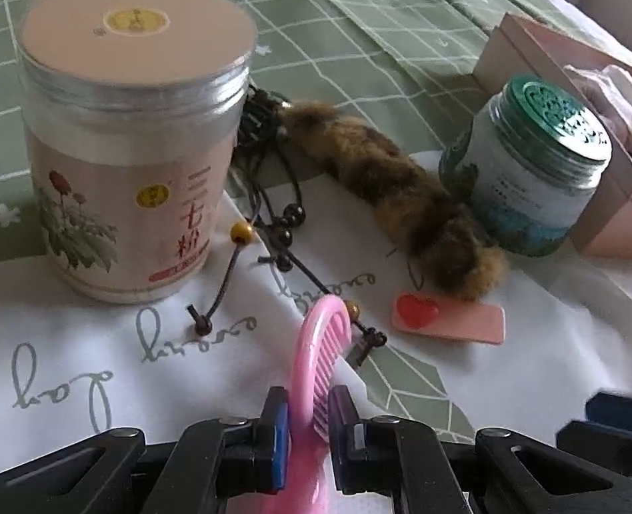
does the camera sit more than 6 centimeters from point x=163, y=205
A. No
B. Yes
B. Yes
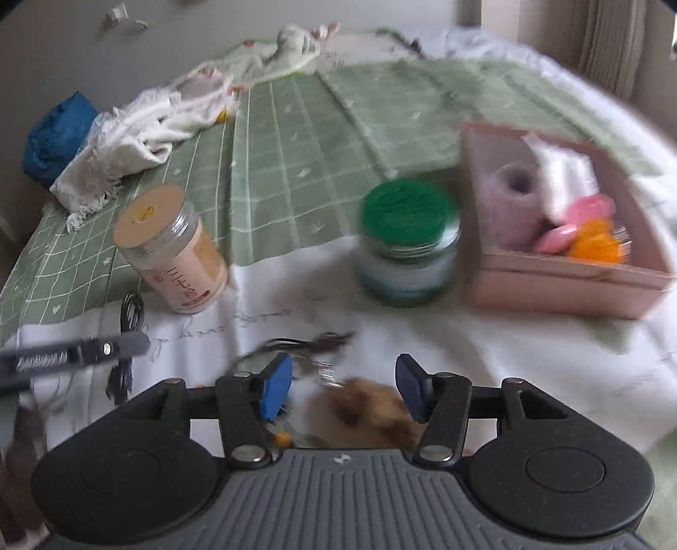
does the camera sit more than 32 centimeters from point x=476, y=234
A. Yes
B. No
B. No
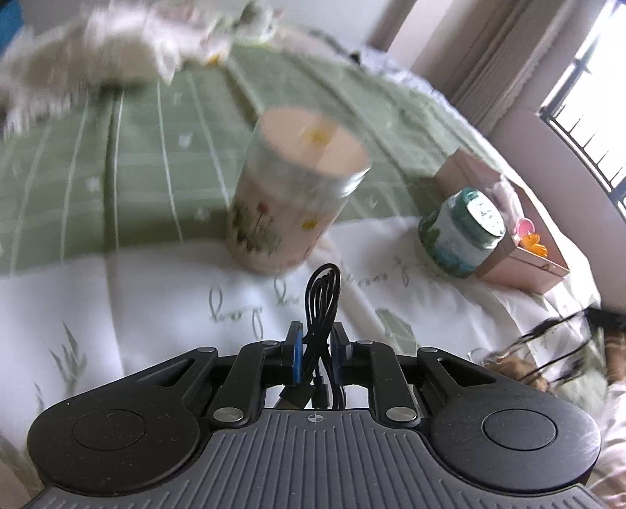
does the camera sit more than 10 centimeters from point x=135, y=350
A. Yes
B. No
A. Yes
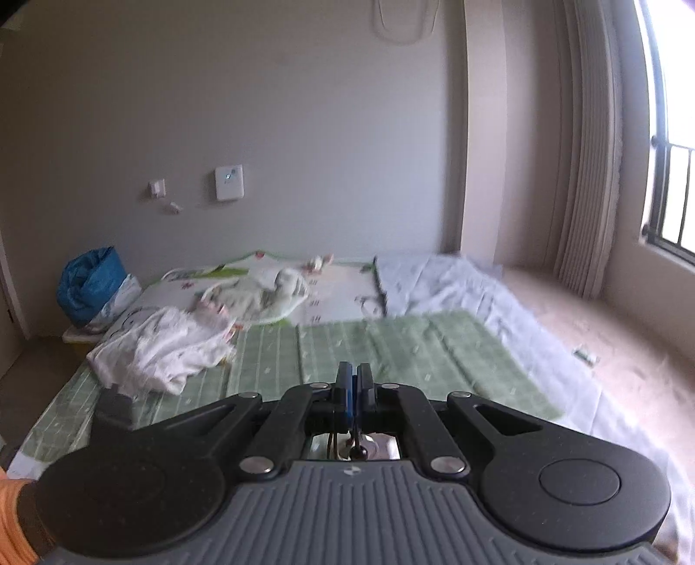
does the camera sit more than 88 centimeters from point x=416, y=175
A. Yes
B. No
A. Yes
